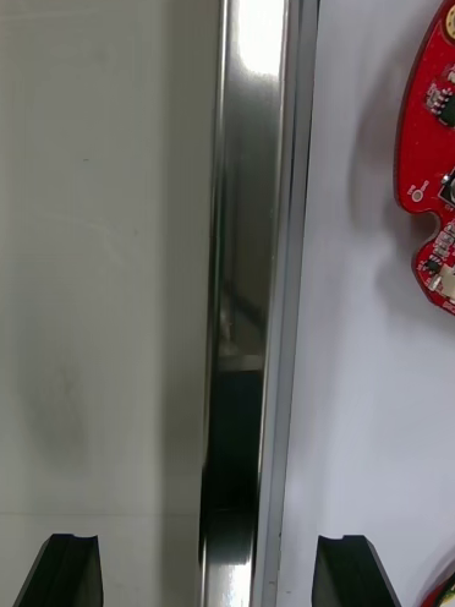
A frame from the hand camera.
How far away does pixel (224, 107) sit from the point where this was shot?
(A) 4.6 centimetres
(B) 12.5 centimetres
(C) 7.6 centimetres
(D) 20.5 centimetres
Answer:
(C)
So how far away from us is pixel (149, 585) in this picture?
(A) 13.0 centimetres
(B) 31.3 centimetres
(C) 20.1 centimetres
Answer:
(A)
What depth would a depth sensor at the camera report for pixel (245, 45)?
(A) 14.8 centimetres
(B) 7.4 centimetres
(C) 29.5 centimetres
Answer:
(B)
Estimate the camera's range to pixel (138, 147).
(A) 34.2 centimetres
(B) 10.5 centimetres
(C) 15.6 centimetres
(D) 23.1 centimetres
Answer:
(B)
